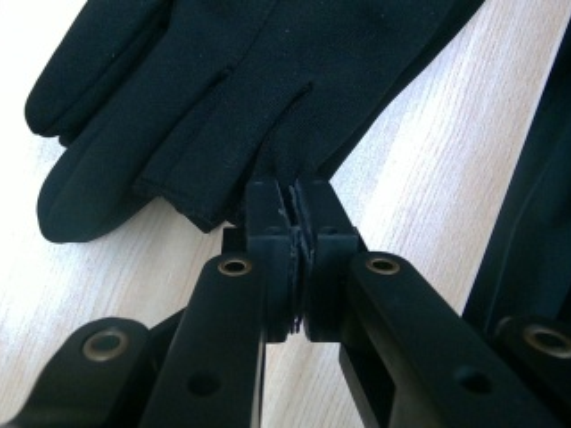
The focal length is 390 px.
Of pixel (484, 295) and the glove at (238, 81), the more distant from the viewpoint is pixel (484, 295).
